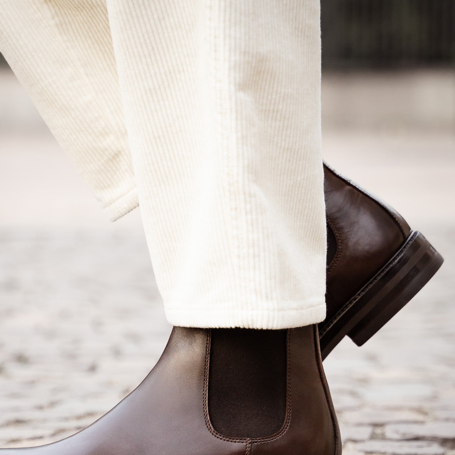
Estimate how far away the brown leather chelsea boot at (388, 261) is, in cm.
164.1
